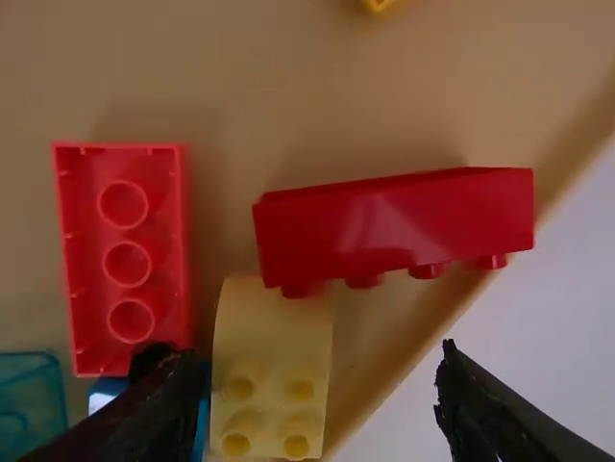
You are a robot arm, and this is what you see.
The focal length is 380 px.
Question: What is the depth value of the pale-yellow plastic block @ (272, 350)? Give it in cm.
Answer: 9.9 centimetres

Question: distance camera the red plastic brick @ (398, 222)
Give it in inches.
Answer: 3.5 inches

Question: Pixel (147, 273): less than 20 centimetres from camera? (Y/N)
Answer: Y

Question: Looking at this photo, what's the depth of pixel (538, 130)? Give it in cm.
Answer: 11.7 centimetres

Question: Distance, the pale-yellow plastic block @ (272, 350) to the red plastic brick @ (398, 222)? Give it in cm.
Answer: 4.7 centimetres

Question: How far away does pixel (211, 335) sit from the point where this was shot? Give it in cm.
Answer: 12.1 centimetres

